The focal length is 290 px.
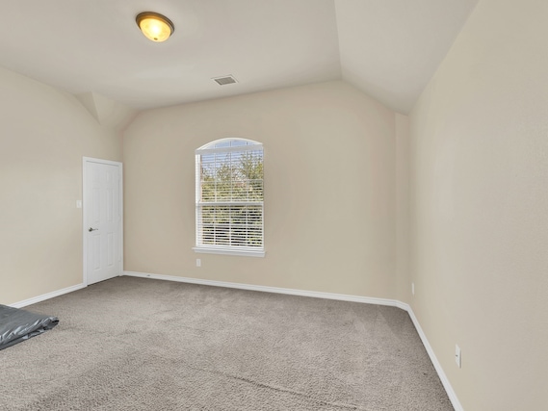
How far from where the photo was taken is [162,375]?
2.13 m

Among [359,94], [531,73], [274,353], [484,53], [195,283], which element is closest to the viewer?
[531,73]

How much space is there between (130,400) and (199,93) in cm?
373

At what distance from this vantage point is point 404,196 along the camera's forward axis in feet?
11.8

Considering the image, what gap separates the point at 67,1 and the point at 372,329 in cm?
399

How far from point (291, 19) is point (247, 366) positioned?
294 cm

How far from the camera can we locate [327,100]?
3.86 meters

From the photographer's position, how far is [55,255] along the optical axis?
3909 mm

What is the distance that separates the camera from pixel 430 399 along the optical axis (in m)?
1.93

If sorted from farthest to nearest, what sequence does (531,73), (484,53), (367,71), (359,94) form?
1. (359,94)
2. (367,71)
3. (484,53)
4. (531,73)

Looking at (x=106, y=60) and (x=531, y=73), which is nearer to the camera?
(x=531, y=73)

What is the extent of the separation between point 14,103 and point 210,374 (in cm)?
395

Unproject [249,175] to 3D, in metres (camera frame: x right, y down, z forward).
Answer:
(-0.37, -0.45, 4.29)

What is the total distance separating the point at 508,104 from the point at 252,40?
2.29m

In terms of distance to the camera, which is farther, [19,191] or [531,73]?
[19,191]

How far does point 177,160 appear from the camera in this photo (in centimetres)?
465

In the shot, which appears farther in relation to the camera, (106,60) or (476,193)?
(106,60)

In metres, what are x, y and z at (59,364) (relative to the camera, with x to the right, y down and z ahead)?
(-1.74, 1.28, 2.24)

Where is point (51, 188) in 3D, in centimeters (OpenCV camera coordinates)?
(-309, -24, 385)

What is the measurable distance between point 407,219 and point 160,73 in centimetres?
353

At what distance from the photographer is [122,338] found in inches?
106

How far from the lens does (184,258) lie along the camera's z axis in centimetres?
464

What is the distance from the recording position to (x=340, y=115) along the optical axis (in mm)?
3813
